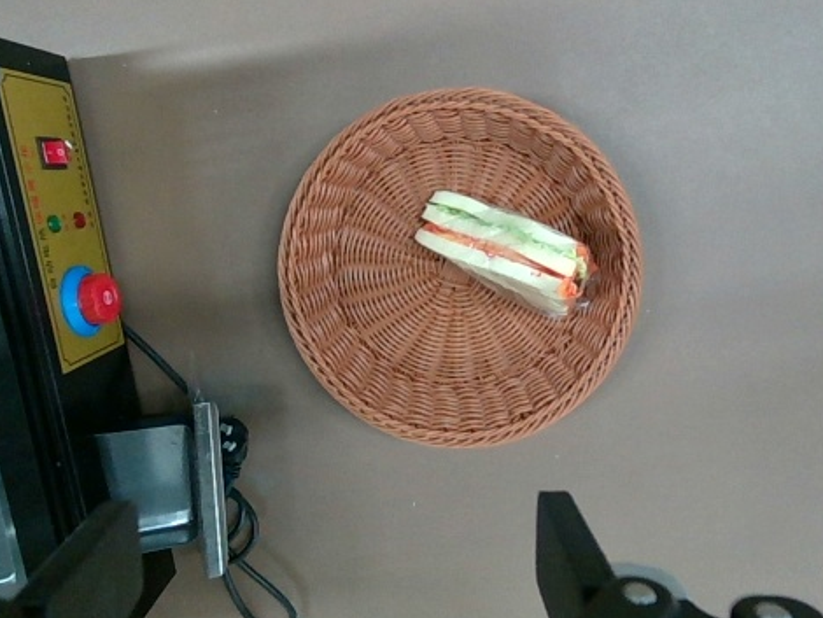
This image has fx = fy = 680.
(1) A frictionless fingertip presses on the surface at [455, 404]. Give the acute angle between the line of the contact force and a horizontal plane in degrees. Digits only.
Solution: 42
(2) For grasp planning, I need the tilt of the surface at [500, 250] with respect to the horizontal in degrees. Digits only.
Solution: 45
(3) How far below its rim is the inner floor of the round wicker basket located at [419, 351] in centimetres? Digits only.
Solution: 4.4
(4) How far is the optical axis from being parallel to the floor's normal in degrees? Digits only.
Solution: 13
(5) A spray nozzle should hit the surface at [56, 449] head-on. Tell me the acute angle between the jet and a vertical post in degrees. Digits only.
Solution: 43
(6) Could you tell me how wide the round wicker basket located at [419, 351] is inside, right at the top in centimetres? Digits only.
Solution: 27.5
